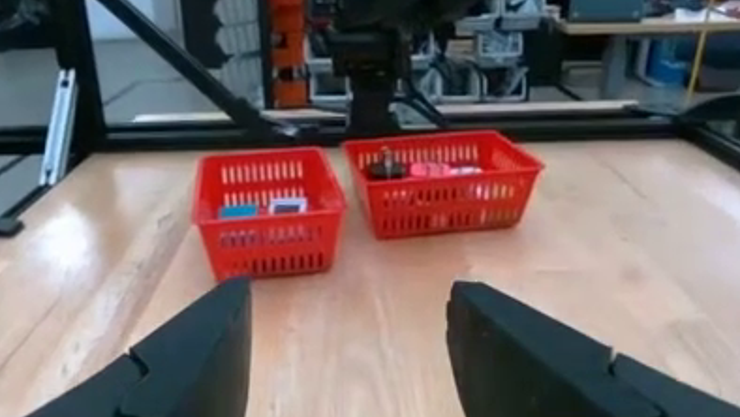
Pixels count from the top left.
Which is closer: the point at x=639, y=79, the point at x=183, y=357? The point at x=183, y=357
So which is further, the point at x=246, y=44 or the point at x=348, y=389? The point at x=246, y=44
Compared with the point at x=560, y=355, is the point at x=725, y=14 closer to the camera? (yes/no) No
